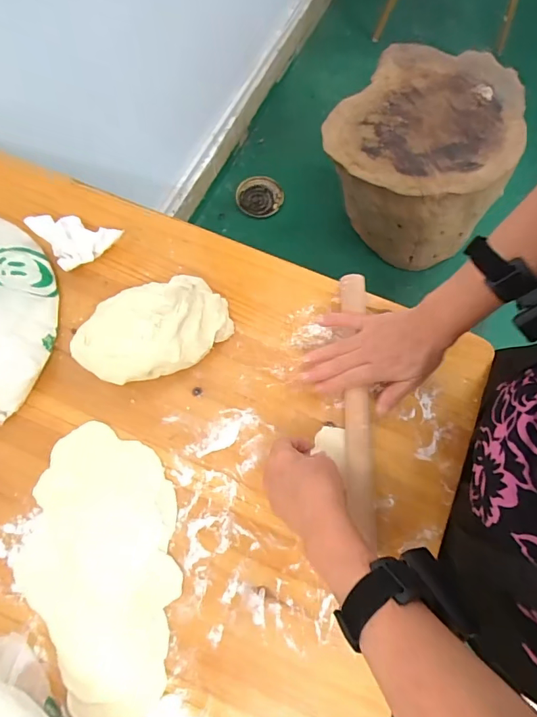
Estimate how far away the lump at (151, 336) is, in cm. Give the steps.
Edges: (69, 352), (228, 306)
Physical size ~ 17.5 cm
Size in pixels = sqrt((228 - 69)**2 + (352 - 306)**2) = 166 px
Focal length ~ 450 px
Distance = focal length * physical size / size in pixels = 450 * 17.5 / 166 = 47.4 cm
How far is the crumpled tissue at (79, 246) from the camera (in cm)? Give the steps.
Edges: (30, 230), (122, 231)
Physical size ~ 10.7 cm
Size in pixels = sqrt((122 - 30)**2 + (231 - 230)**2) = 92 px
Distance = focal length * physical size / size in pixels = 450 * 10.7 / 92 = 52.3 cm
